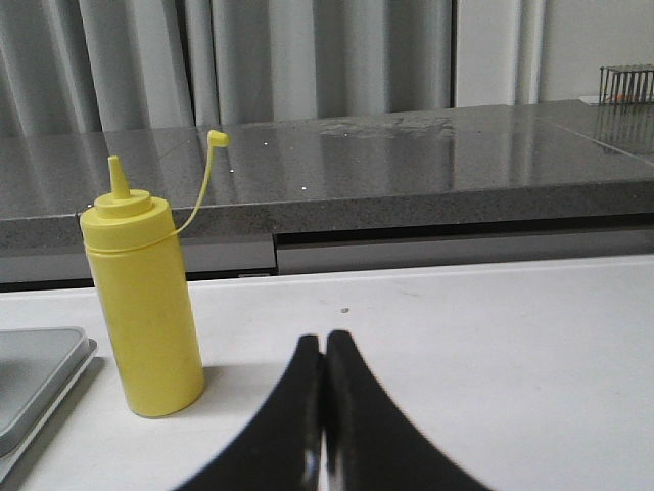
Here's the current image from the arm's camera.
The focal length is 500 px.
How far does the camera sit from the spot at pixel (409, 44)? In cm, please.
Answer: 112.4 centimetres.
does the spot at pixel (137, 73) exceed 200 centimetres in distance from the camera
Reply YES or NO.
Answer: NO.
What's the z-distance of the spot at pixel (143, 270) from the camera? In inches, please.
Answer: 13.8 inches.
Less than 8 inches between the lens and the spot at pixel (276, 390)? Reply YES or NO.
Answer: YES.
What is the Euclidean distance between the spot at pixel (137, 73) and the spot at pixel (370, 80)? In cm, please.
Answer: 53.6 centimetres.
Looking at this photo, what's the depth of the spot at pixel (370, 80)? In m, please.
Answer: 1.150 metres.
